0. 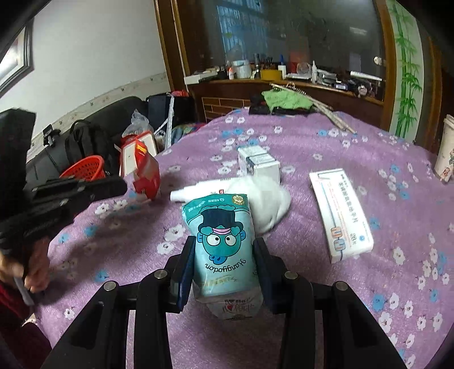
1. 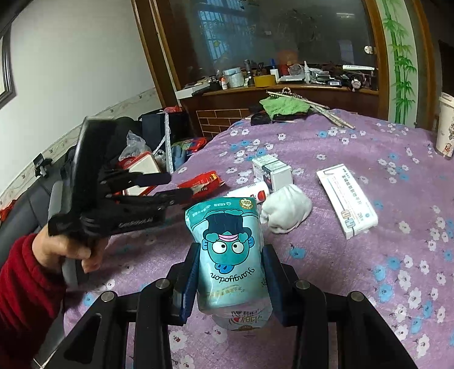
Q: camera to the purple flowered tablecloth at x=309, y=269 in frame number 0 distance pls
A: 14.3 cm
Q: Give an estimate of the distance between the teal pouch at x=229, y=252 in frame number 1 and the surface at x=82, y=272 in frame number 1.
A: 21.0 cm
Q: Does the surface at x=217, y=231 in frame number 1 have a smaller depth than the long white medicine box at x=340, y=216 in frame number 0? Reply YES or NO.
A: YES
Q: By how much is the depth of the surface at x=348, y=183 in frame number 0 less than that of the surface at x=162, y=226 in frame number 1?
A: 11.4 cm
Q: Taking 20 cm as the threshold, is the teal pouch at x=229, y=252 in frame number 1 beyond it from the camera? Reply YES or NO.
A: NO
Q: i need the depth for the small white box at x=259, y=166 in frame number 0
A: 21.0 cm
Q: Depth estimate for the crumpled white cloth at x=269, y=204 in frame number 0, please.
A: 16.9 cm
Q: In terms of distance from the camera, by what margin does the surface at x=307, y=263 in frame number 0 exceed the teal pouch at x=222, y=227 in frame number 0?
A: 3.7 cm
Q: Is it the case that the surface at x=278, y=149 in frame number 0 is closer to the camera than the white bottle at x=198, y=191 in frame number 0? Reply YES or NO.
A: NO
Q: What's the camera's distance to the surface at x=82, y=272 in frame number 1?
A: 16.5 cm
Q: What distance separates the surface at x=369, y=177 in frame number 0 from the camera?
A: 22.6 cm
